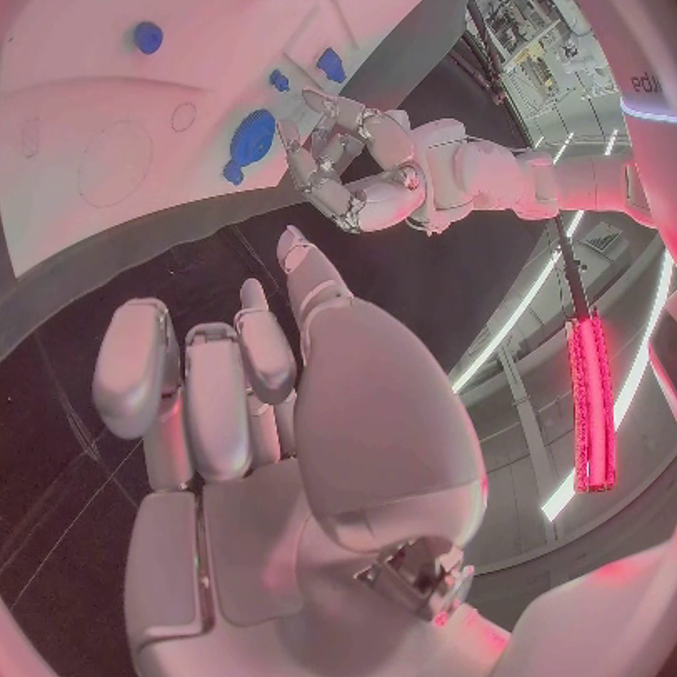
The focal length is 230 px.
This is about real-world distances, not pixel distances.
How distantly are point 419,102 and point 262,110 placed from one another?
645mm

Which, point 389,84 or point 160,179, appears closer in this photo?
point 160,179

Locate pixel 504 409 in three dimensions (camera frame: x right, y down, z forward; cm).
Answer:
(196.0, 68.4, 222.4)

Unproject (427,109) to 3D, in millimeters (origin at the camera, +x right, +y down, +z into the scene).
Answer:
(305, -587, 551)

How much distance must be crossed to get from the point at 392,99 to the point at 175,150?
597mm

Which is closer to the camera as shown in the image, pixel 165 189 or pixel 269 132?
pixel 165 189

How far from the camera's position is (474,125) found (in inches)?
21.25

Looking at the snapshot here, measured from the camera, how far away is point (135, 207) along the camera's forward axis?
14.2cm

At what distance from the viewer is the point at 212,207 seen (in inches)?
10.35

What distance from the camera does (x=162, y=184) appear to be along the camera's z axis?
0.154 meters

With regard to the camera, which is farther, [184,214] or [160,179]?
[184,214]

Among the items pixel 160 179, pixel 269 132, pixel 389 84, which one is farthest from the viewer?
pixel 389 84

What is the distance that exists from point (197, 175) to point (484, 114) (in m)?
0.853

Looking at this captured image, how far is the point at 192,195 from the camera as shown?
0.674ft

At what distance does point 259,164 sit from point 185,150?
0.475 ft

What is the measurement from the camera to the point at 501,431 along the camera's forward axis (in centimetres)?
214.3

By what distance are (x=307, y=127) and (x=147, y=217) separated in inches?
10.44

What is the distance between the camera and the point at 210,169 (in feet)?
0.661

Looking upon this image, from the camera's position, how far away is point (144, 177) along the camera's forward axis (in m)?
0.129

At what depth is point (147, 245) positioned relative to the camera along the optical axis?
0.639ft

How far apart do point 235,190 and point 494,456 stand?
2.911 meters

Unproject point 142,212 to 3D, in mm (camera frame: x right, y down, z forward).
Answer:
(-192, -98, 154)

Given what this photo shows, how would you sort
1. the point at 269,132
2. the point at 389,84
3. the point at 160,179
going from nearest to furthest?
the point at 160,179
the point at 269,132
the point at 389,84
